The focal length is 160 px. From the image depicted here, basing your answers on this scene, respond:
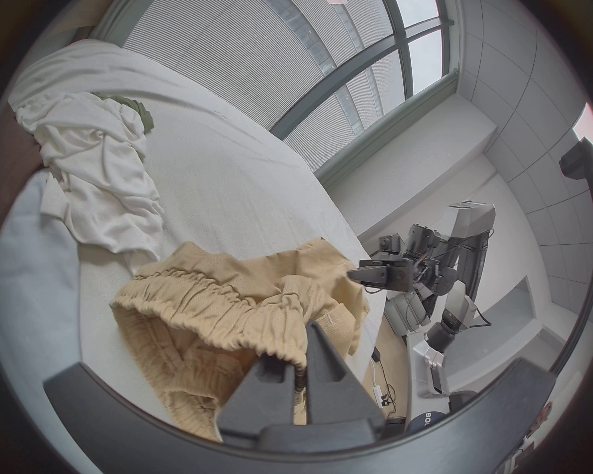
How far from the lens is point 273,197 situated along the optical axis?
0.449 m

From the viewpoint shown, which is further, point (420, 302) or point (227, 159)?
point (420, 302)

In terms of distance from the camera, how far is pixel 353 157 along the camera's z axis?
5.760ft

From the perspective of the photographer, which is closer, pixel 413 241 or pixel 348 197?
pixel 413 241

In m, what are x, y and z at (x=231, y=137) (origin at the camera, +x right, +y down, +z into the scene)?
(-0.217, -0.339, 0.466)

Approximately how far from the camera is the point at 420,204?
7.045 ft

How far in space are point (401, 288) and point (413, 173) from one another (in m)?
2.117

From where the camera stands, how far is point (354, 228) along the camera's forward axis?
6.608 ft

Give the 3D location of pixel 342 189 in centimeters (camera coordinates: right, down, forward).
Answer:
(63.6, -65.1, 206.6)

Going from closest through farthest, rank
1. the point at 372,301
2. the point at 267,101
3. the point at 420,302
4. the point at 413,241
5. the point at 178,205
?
the point at 178,205
the point at 413,241
the point at 372,301
the point at 267,101
the point at 420,302

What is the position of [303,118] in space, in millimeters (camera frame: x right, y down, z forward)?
(68, -1028, 1183)

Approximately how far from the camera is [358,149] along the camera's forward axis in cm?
166.1

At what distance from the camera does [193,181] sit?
24.2 cm

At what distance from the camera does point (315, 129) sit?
136.5 cm

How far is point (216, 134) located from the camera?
395 mm

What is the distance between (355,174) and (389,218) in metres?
0.752

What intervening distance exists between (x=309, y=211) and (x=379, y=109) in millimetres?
1757

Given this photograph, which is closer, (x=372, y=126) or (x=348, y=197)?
(x=372, y=126)

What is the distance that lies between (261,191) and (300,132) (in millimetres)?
1278

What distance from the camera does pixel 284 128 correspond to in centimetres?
122.5

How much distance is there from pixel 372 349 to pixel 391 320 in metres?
2.243

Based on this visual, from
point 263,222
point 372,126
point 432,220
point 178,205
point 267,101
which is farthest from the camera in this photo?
point 432,220

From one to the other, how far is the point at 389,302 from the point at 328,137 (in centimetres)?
245.0
